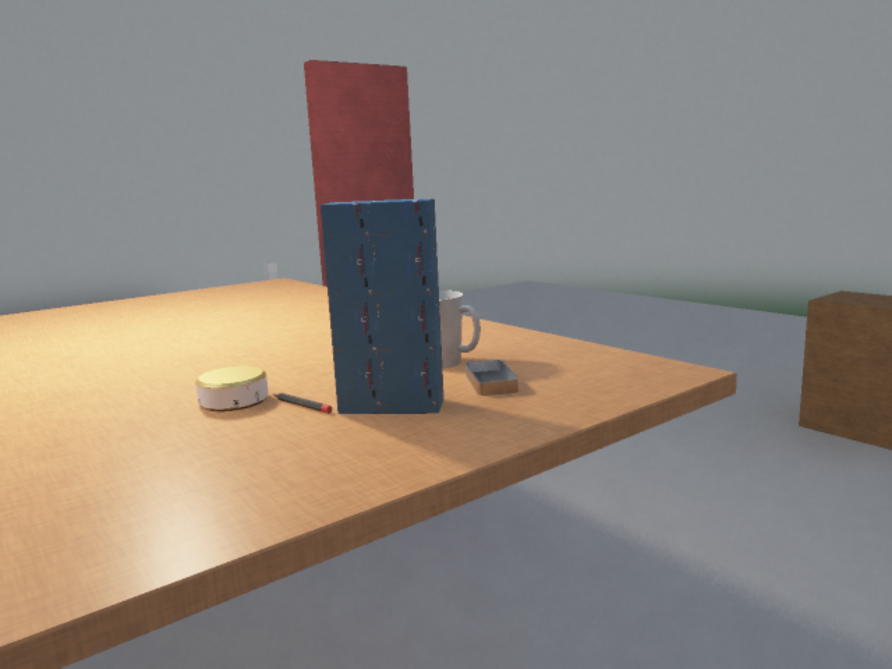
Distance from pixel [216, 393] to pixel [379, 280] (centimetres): 25 cm
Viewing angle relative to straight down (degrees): 77 deg
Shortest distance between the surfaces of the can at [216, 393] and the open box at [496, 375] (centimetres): 26 cm
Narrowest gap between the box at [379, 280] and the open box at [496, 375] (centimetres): 4 cm
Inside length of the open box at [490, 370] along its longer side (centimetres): 9 cm
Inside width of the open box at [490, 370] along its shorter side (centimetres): 5 cm
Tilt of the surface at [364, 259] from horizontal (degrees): 90 deg
